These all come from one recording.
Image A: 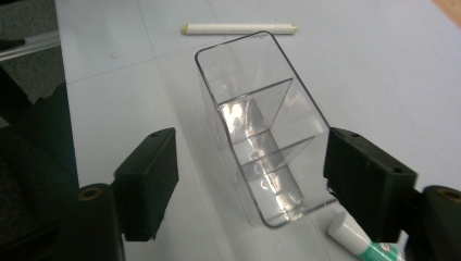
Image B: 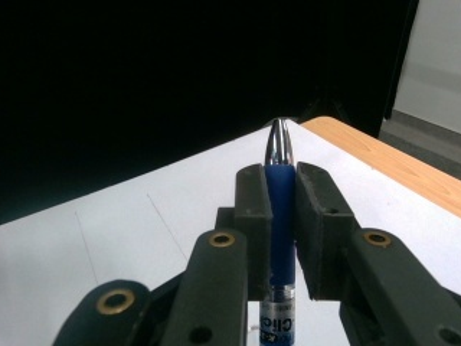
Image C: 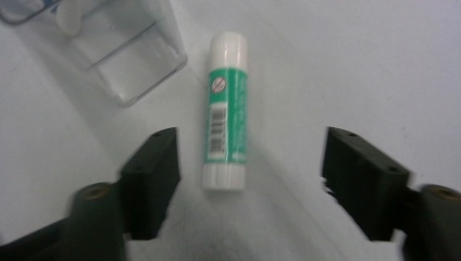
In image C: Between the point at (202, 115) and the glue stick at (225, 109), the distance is 1.1 in.
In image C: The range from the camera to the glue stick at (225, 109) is 5.5 in.
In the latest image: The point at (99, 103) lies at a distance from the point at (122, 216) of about 5.0 in.
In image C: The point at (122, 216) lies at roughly 2.5 in from the camera.
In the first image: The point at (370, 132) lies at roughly 10.1 in from the camera.
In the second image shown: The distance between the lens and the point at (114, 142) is 34.2 in.
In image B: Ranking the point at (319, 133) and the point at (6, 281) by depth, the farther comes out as the point at (319, 133).
